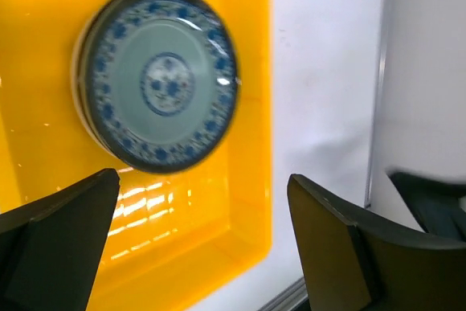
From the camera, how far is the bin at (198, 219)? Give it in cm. ~36.8 cm
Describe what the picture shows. A small stack of plates with a blue floral pattern sits in a yellow-orange bin on a pale surface, with dark gripper fingers in the foreground.
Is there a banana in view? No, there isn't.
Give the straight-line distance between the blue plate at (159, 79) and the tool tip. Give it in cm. ~13.8 cm
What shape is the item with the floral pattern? It is round.
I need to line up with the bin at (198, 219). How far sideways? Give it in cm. 1.3 cm to the left
